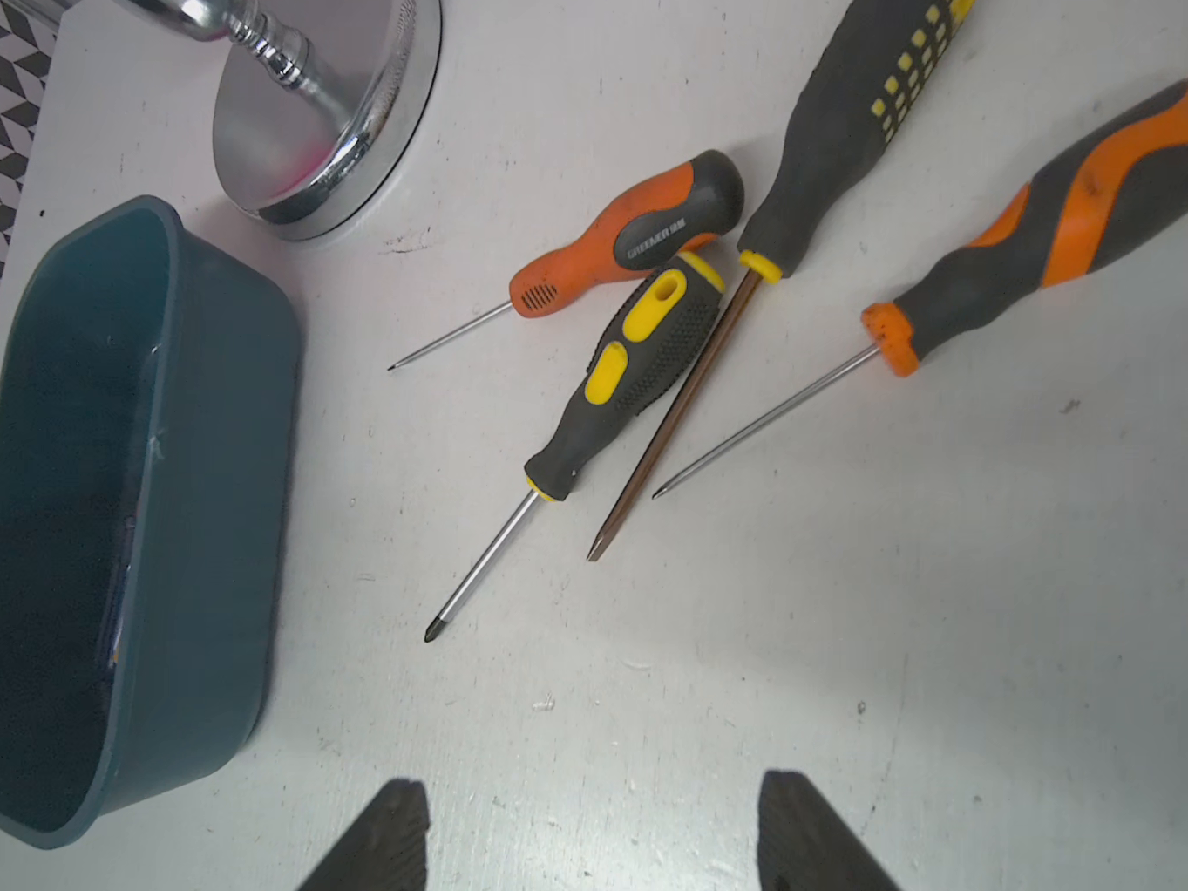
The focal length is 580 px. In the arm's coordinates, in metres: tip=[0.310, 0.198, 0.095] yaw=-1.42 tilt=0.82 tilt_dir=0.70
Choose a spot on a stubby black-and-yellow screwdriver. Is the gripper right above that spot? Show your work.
Stubby black-and-yellow screwdriver: pixel (627, 358)
Where the gripper would land: (699, 709)
Error right in the image ≈ -0.009 m
Error up in the image ≈ 0.092 m
Image right, in the arm's axes = (cos(yaw), sin(yaw)) = (cos(-1.42), sin(-1.42)) = (0.150, -0.989)
Image up, in the arm's axes = (-sin(yaw), cos(yaw)) = (0.989, 0.150)
Move = error right × image right + error up × image up = -0.009 × (0.150, -0.989) + 0.092 × (0.989, 0.150) = (0.090, 0.023) m
Target = tip + move = (0.310, 0.198) + (0.090, 0.023) = (0.400, 0.221) m
Distance to move = √(0.090² + 0.023²) = 0.093 m
Lined up (within 0.02 m)? 0.093 ≥ 0.02, so no
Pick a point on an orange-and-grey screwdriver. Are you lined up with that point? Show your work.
Orange-and-grey screwdriver: pixel (1069, 215)
Where the gripper would land: (699, 709)
Error right in the image ≈ 0.090 m
Error up in the image ≈ 0.104 m
Image right, in the arm's axes = (cos(yaw), sin(yaw)) = (cos(-1.42), sin(-1.42)) = (0.150, -0.989)
Image up, in the arm's axes = (-sin(yaw), cos(yaw)) = (0.989, 0.150)
Move = error right × image right + error up × image up = 0.090 × (0.150, -0.989) + 0.104 × (0.989, 0.150) = (0.116, -0.073) m
Target = tip + move = (0.310, 0.198) + (0.116, -0.073) = (0.426, 0.125) m
Distance to move = √(0.116² + (-0.073)²) = 0.137 m
Lined up (within 0.02 m)? 0.137 ≥ 0.02, so no
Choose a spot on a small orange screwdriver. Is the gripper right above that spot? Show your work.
Small orange screwdriver: pixel (627, 240)
Where the gripper would land: (699, 709)
Error right in the image ≈ -0.009 m
Error up in the image ≈ 0.128 m
Image right, in the arm's axes = (cos(yaw), sin(yaw)) = (cos(-1.42), sin(-1.42)) = (0.150, -0.989)
Image up, in the arm's axes = (-sin(yaw), cos(yaw)) = (0.989, 0.150)
Move = error right × image right + error up × image up = -0.009 × (0.150, -0.989) + 0.128 × (0.989, 0.150) = (0.125, 0.028) m
Target = tip + move = (0.310, 0.198) + (0.125, 0.028) = (0.435, 0.226) m
Distance to move = √(0.125² + 0.028²) = 0.128 m
Lined up (within 0.02 m)? 0.128 ≥ 0.02, so no
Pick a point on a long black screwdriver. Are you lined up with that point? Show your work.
Long black screwdriver: pixel (860, 98)
Where the gripper would land: (699, 709)
Error right in the image ≈ 0.055 m
Error up in the image ≈ 0.143 m
Image right, in the arm's axes = (cos(yaw), sin(yaw)) = (cos(-1.42), sin(-1.42)) = (0.150, -0.989)
Image up, in the arm's axes = (-sin(yaw), cos(yaw)) = (0.989, 0.150)
Move = error right × image right + error up × image up = 0.055 × (0.150, -0.989) + 0.143 × (0.989, 0.150) = (0.150, -0.033) m
Target = tip + move = (0.310, 0.198) + (0.150, -0.033) = (0.460, 0.165) m
Distance to move = √(0.150² + (-0.033)²) = 0.154 m
Lined up (within 0.02 m)? 0.154 ≥ 0.02, so no
